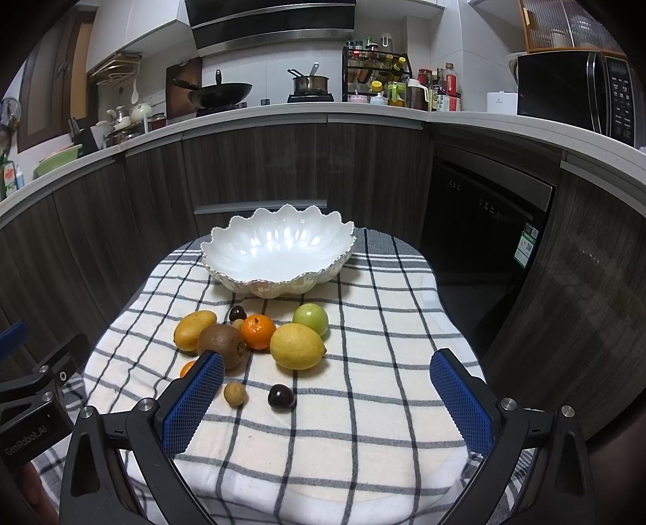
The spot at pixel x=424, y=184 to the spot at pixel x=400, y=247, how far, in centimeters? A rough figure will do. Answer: 51
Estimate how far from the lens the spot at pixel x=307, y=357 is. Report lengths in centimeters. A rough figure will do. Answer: 26
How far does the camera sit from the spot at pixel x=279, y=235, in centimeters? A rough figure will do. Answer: 54
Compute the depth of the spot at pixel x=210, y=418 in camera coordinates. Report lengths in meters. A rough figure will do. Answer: 0.22
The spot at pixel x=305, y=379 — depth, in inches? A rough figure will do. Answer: 11
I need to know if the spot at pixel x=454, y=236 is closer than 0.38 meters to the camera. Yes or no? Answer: No.
